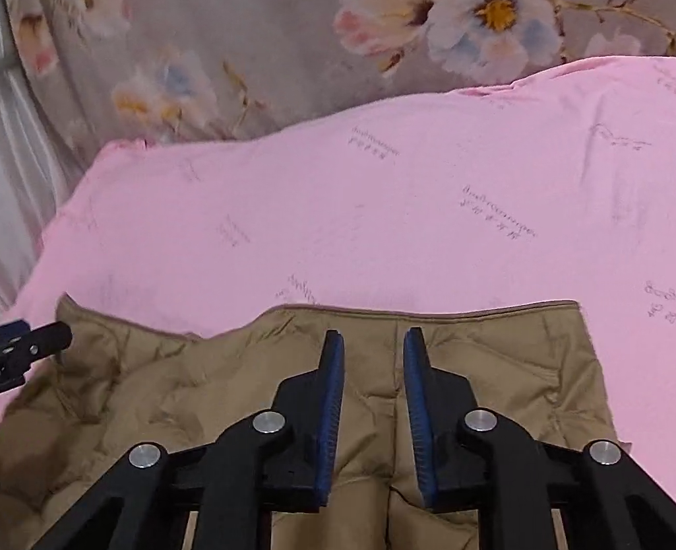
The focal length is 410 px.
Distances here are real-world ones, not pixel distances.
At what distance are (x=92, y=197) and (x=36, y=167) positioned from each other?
174 mm

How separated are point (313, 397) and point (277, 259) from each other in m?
0.390

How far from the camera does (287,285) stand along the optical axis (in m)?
0.429

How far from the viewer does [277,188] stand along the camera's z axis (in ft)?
1.942

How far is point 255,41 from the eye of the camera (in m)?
0.606

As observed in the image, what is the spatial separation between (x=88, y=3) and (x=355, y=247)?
0.721m

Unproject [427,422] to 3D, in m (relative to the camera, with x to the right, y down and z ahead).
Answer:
(0.018, 0.031, 0.080)

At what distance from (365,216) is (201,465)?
0.424 meters

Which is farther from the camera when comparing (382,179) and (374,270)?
(382,179)

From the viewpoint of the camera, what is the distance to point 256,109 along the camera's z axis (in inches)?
28.55

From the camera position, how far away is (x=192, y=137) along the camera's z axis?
2.633ft

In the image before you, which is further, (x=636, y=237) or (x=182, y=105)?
(x=182, y=105)

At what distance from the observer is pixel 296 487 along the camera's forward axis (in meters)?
0.067

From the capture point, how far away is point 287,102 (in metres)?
0.699

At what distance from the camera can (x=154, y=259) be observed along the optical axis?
56.4 cm

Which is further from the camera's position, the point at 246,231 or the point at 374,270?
the point at 246,231

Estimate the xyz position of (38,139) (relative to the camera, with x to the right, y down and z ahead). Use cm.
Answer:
(-64.5, -26.5, 66.0)

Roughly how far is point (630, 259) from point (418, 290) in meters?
0.195

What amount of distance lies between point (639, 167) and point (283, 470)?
48.1 cm

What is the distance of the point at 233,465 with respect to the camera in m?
0.068

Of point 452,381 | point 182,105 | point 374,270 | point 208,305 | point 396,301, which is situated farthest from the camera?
point 182,105

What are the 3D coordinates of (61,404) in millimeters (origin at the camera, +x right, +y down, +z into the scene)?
(-232, 111, 271)

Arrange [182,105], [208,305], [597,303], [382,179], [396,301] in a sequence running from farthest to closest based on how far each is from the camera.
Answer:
[182,105] → [382,179] → [208,305] → [396,301] → [597,303]
